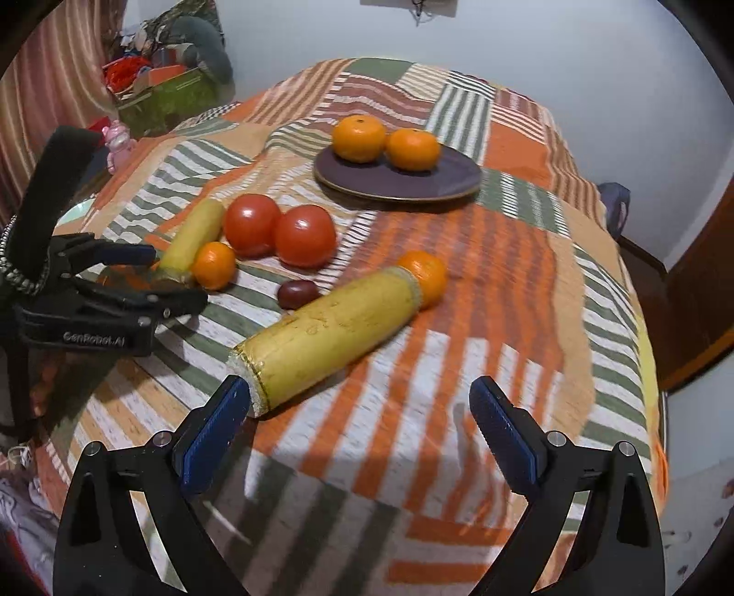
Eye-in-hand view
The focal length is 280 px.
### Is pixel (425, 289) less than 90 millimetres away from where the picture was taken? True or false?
false

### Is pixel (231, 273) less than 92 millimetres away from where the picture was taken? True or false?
false

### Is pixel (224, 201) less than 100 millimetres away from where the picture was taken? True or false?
false

